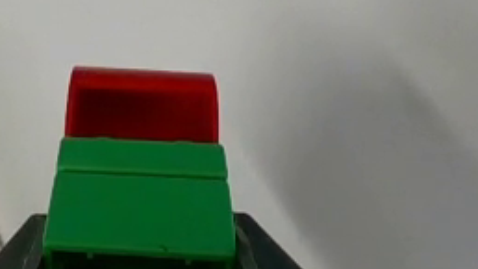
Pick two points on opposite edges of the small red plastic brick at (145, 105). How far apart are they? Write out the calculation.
True size ≈ 3.2 cm
Edge pixels: (66, 101), (218, 109)
Size in the image = √((218 - 66)² + (109 - 101)²) = 152 px
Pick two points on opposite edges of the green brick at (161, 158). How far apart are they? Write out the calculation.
True size ≈ 3.1 cm
Edge pixels: (60, 153), (225, 162)
Size in the image = √((225 - 60)² + (162 - 153)²) = 165 px
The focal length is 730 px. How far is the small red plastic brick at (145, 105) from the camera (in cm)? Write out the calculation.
Distance from the camera = focal length × true size / size in the image = 730 × 3.2 / 152 = 15.4 cm
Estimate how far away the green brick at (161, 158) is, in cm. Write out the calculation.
Distance from the camera = focal length × true size / size in the image = 730 × 3.1 / 165 = 13.7 cm
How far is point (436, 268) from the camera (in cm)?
25.0
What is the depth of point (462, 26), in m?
0.242
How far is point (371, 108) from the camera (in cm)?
26.6
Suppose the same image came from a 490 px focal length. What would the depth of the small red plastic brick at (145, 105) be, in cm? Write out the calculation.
Distance from the camera = focal length × true size / size in the image = 490 × 3.2 / 152 = 10.3 cm
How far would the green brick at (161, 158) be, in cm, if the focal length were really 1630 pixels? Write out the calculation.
Distance from the camera = focal length × true size / size in the image = 1630 × 3.1 / 165 = 30.6 cm
